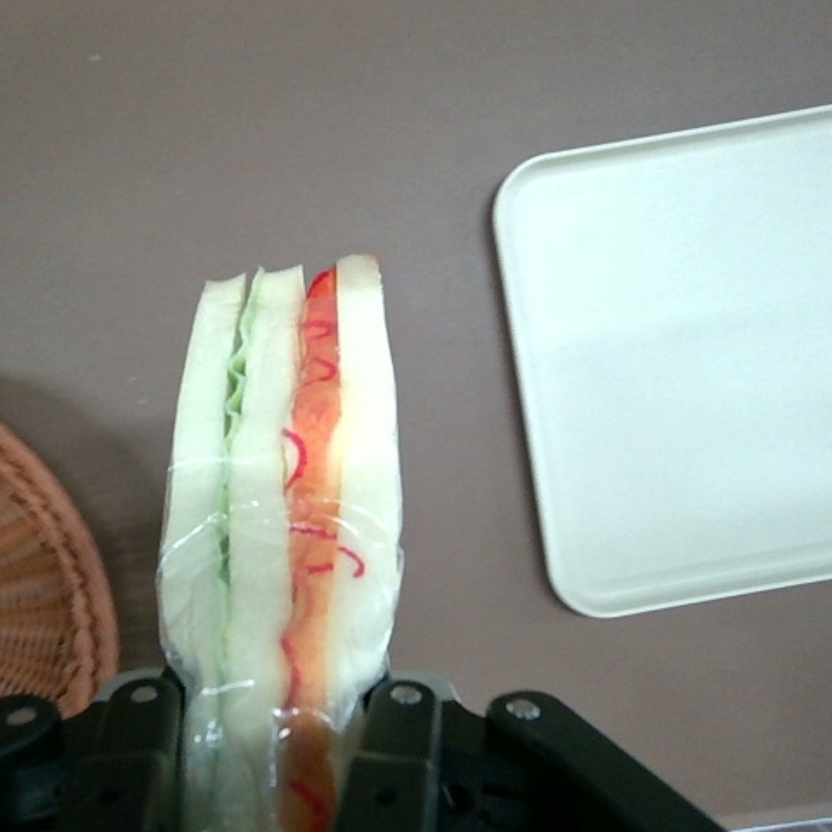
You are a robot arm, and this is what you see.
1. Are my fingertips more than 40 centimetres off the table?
no
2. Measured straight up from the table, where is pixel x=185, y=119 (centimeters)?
0.0 centimetres
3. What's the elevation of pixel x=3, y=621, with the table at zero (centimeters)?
1.6 centimetres
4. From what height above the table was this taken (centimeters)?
38.8 centimetres
